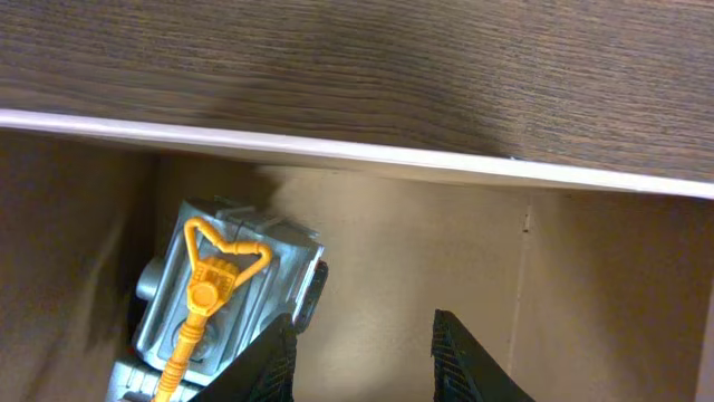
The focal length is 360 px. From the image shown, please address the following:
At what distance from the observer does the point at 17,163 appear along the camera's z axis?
0.102 meters

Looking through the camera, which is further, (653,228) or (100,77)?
(100,77)

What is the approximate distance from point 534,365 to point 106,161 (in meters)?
0.209

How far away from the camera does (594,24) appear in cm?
18.0

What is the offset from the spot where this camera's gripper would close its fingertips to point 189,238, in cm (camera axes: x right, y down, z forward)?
(-5.2, -2.3, 1.9)

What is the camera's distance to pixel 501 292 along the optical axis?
0.183 meters

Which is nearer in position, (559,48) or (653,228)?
(653,228)

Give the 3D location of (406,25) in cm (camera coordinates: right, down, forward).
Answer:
(2.6, -8.5, 17.5)

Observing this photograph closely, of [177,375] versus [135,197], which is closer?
[177,375]

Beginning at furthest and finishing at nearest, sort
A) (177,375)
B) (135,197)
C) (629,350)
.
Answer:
(135,197) > (629,350) > (177,375)

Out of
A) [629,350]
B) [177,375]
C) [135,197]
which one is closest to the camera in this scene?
[177,375]

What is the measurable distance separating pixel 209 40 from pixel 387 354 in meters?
0.177

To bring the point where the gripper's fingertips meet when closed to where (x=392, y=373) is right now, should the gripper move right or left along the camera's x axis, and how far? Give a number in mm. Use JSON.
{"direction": "right", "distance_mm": 19}

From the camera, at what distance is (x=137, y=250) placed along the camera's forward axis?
16.6 cm

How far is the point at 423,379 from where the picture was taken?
0.182 meters

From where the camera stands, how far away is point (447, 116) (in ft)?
0.581

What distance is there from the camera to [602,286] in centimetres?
14.9

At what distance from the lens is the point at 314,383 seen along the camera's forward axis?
0.589 feet

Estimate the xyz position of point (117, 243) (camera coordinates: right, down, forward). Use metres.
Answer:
(-0.100, 0.019, 0.152)

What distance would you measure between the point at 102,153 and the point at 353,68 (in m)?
0.112

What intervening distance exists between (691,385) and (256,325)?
139mm

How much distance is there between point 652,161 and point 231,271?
207 millimetres

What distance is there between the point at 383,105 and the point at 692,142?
6.29 inches

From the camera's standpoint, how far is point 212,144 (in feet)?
0.279

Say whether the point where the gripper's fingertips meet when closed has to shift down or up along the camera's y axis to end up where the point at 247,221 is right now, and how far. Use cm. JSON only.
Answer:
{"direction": "up", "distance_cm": 2.7}

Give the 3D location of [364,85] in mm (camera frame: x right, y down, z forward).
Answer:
(5, -55, 175)

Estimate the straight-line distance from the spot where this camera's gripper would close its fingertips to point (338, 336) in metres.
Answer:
0.091
